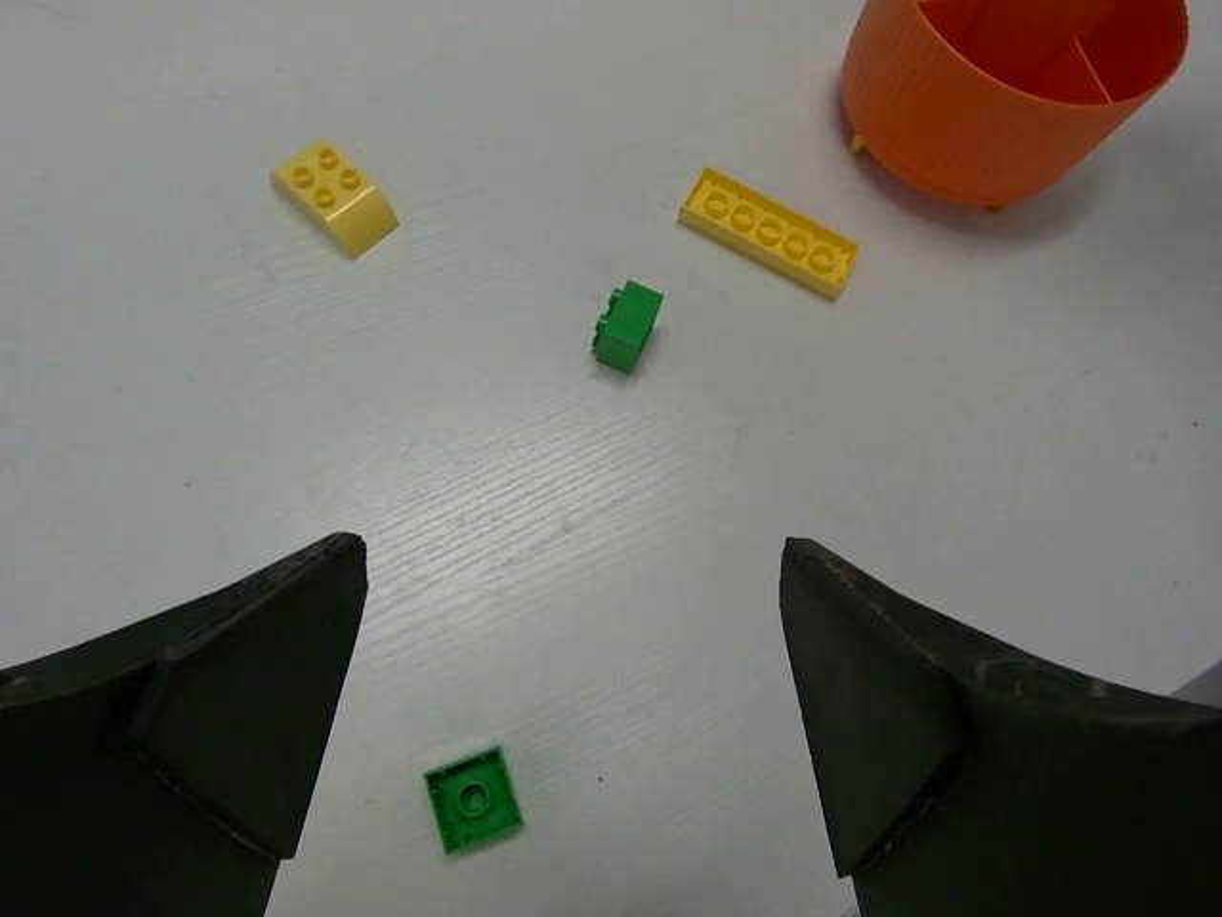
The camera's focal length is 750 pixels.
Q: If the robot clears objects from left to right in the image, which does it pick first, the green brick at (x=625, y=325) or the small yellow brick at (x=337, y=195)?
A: The small yellow brick
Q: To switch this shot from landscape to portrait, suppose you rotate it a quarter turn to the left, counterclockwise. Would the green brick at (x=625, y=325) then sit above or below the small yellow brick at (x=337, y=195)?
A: Above
